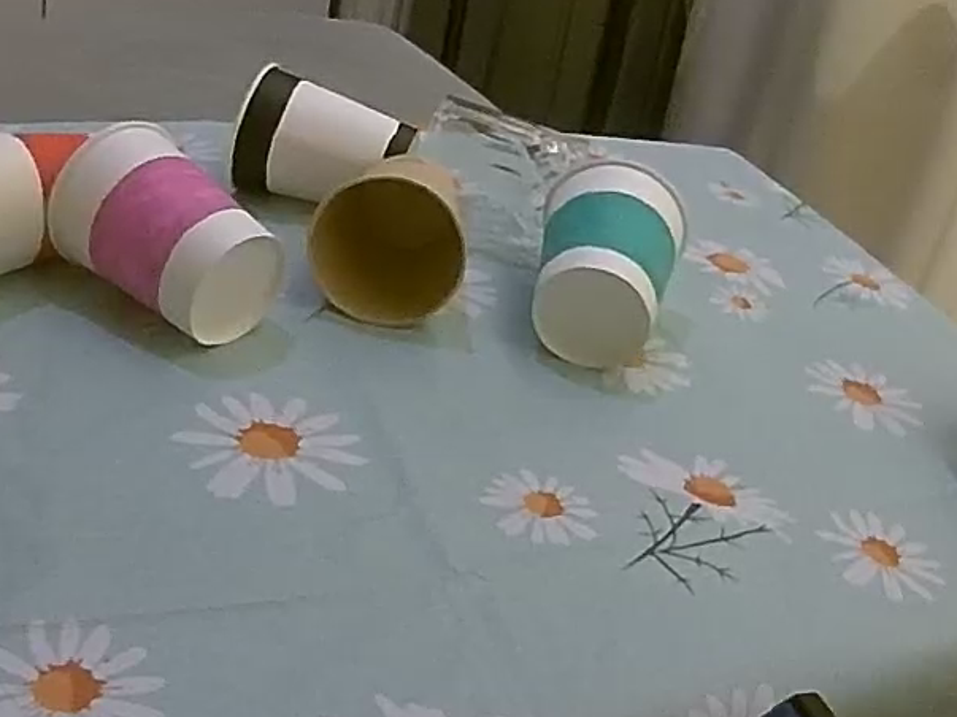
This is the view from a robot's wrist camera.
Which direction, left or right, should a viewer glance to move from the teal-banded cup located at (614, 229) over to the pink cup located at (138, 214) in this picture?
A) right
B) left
B) left
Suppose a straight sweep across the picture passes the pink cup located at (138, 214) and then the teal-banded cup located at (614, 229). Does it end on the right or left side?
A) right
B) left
A) right
